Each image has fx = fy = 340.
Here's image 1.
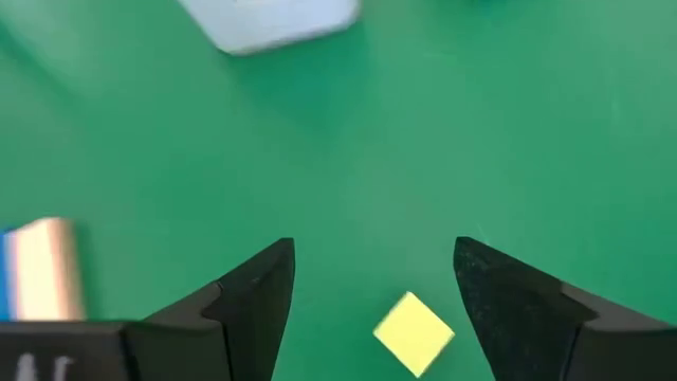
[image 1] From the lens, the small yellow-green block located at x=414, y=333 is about 6.8 inches away.
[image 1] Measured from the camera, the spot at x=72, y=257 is 9.2 inches away.
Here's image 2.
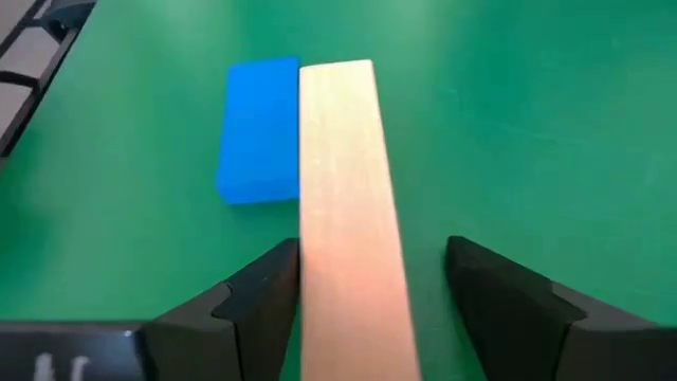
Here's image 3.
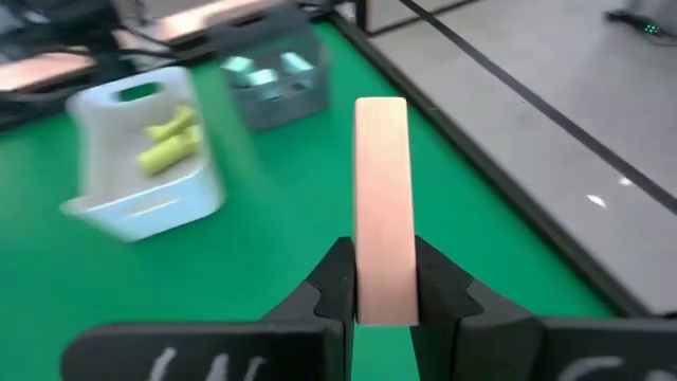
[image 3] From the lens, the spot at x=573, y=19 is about 79.6 inches away.
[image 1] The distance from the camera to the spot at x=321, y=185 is 8.9 inches.
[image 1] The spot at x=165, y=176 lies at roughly 9.7 inches from the camera.
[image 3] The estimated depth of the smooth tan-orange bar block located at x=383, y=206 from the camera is 3.6 inches.
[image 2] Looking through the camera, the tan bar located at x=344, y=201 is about 4.0 inches away.
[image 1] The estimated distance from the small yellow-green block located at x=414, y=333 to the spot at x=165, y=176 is 7.9 inches.
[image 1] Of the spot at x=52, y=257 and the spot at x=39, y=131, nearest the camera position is the spot at x=52, y=257.
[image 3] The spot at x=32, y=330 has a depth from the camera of 13.3 inches.
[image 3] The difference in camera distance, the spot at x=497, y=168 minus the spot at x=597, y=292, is 3.0 inches.
